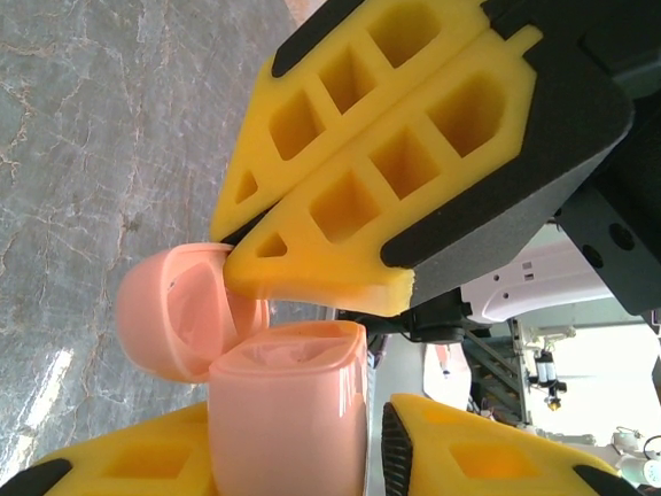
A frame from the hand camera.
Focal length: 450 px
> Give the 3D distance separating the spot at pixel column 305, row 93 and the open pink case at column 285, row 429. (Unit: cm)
5.6 cm
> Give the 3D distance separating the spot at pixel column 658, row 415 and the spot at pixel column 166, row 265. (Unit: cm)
391.6 cm
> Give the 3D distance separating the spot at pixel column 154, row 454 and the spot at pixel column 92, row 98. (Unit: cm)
23.6 cm
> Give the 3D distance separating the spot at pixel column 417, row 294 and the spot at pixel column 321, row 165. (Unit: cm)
2.9 cm
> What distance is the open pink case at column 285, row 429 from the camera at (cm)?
5.7 cm
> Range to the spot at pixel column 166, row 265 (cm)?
6.8 cm
